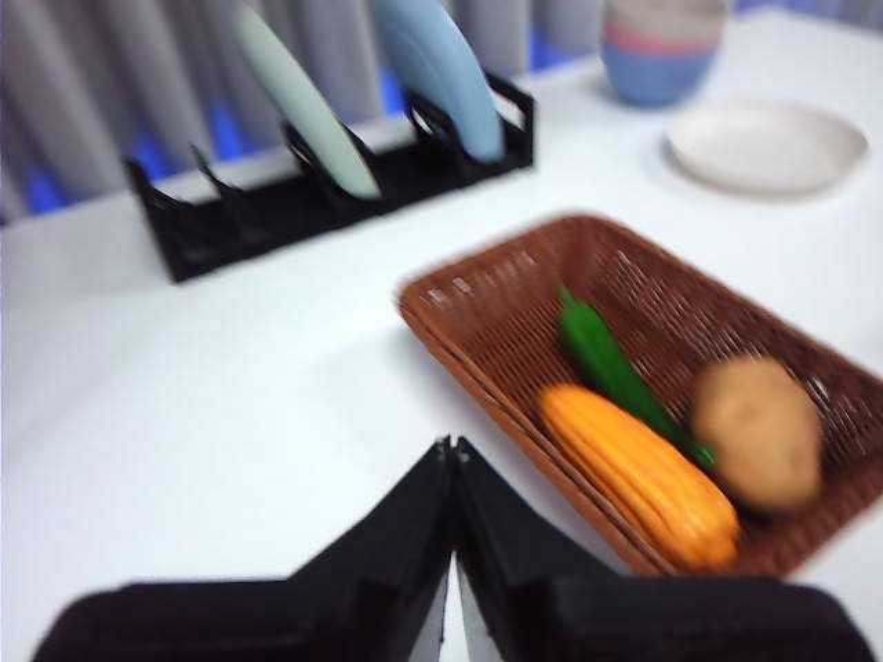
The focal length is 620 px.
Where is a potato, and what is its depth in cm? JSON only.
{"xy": [755, 414], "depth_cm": 33.4}
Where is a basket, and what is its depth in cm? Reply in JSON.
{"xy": [486, 311], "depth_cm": 49.5}
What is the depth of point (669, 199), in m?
0.64
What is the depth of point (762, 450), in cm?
32.5
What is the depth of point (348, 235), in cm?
62.9
